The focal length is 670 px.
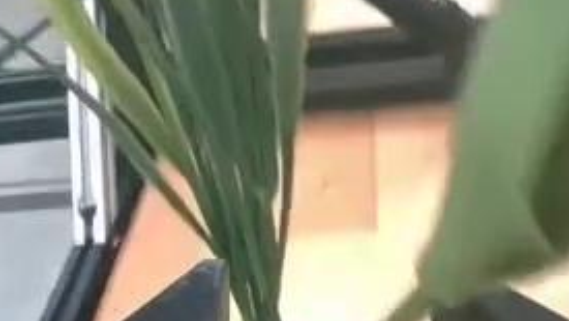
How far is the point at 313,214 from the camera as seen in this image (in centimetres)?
36.4

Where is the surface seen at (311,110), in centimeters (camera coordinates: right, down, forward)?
(1.8, -3.2, 44.0)

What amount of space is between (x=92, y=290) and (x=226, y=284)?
0.883 feet

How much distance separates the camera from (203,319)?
0.081 m

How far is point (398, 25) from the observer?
0.415 meters

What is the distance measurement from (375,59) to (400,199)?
119 mm

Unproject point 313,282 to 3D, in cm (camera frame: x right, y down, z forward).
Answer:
(1.4, 5.9, 32.4)

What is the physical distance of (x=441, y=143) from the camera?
395 mm

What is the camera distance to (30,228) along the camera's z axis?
1544 mm

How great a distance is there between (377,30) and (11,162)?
154.7 centimetres

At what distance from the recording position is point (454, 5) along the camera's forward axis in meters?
0.400

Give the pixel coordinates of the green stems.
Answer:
(270, 288)

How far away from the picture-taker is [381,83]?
16.73 inches

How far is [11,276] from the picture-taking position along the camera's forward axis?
1.425m
